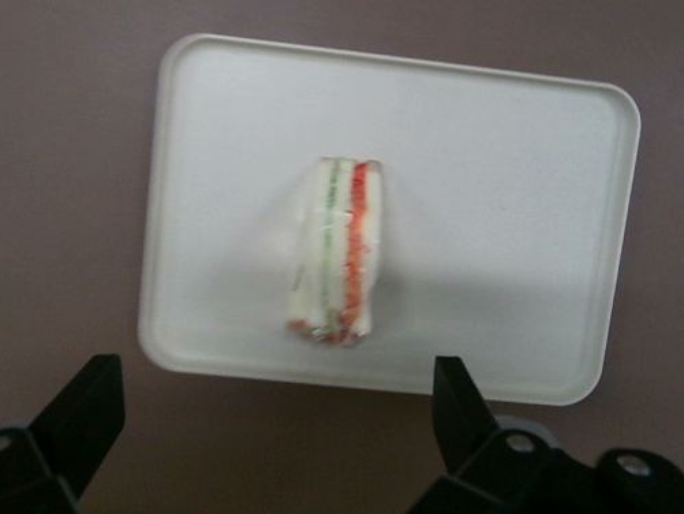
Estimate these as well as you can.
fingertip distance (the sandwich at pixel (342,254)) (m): 0.195
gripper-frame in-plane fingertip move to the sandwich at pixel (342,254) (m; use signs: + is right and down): (0.027, 0.021)
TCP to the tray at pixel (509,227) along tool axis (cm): 26.6
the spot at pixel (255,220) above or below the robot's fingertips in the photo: above
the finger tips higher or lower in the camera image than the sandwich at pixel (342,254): lower
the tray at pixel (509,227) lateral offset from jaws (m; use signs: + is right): 0.167
